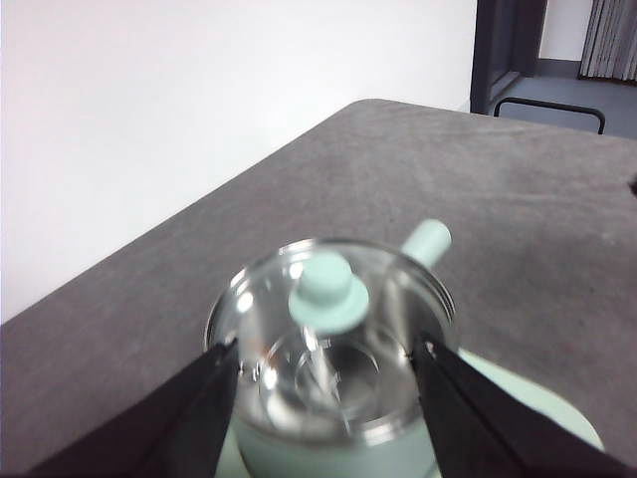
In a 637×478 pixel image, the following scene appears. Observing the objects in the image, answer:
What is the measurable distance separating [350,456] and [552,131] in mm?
713

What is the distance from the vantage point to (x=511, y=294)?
1.599 ft

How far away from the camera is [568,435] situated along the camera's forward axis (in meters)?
0.074

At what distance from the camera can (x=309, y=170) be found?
74.3 centimetres

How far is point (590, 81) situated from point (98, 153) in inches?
130.62

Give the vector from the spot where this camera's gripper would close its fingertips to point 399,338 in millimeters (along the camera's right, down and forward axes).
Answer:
(48, 37, 181)

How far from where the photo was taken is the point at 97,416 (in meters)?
0.414

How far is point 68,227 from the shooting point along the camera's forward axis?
558 mm

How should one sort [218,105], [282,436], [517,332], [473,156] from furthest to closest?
1. [473,156]
2. [218,105]
3. [517,332]
4. [282,436]

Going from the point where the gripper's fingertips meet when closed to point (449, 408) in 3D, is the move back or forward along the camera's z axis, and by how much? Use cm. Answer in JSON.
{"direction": "back", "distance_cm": 2.9}

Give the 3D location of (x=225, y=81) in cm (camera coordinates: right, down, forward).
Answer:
(-15.1, -23.7, 68.0)

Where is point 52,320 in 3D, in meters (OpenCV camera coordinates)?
(-0.315, 0.093, 0.523)

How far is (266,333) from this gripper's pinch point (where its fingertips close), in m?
0.183

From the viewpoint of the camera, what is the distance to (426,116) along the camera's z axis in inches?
34.27

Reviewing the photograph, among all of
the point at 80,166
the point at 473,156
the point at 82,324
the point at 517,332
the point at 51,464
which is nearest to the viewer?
the point at 51,464

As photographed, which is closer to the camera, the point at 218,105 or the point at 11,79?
the point at 11,79

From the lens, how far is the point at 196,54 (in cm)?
62.7

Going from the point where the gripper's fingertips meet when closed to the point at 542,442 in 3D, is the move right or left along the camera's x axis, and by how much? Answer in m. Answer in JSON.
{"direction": "right", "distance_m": 0.033}

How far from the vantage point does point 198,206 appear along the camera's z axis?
68.7cm

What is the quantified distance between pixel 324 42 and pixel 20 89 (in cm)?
52.3

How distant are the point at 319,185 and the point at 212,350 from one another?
1.977 feet

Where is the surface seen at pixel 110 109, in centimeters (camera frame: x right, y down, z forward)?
(-26.3, -16.0, 55.6)

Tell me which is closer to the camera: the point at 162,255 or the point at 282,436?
the point at 282,436

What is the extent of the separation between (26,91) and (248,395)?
0.429m

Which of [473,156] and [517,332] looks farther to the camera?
[473,156]

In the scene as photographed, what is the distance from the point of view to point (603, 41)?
2823 mm

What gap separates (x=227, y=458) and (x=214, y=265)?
31.5 centimetres
